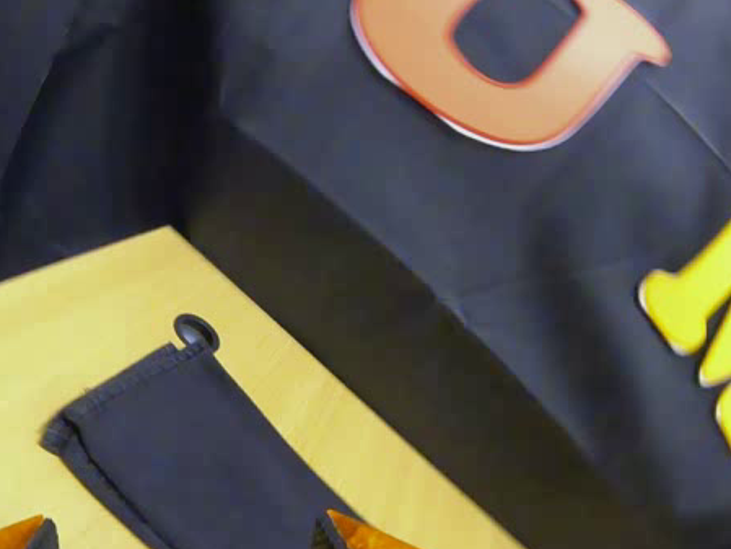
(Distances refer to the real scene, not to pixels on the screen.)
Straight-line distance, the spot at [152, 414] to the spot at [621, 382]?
541 millimetres
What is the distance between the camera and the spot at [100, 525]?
283 millimetres
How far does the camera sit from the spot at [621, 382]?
589 millimetres
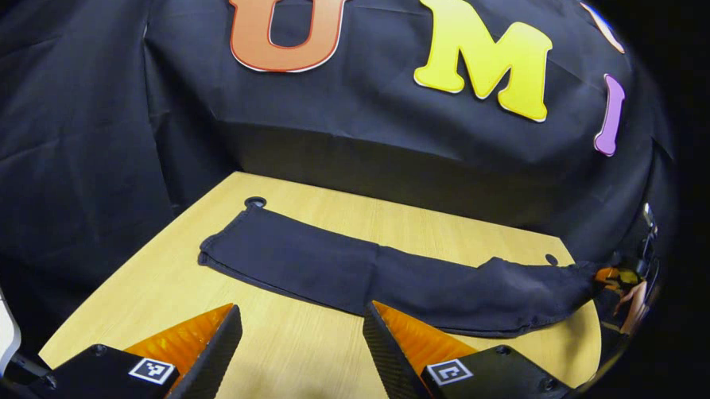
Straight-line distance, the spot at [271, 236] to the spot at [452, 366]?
483 millimetres
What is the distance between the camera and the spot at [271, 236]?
505 millimetres
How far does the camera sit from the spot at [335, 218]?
627 millimetres
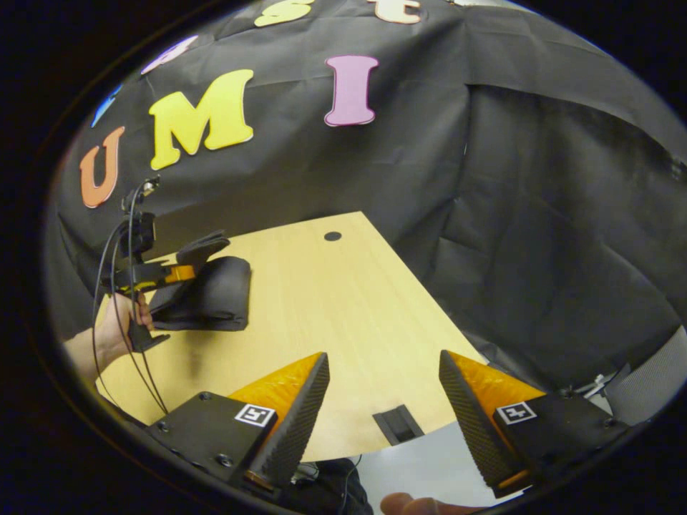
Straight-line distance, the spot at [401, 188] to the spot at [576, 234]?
691 millimetres
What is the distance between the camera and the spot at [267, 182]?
685 millimetres
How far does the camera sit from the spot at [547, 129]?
414 millimetres
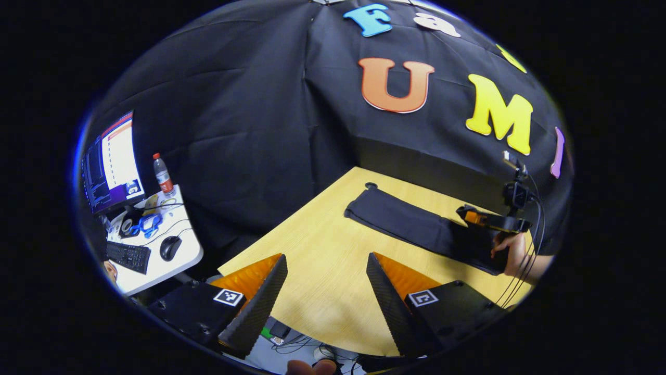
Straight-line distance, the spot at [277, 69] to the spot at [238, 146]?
492 millimetres
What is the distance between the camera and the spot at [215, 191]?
712 millimetres
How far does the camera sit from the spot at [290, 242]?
422 millimetres
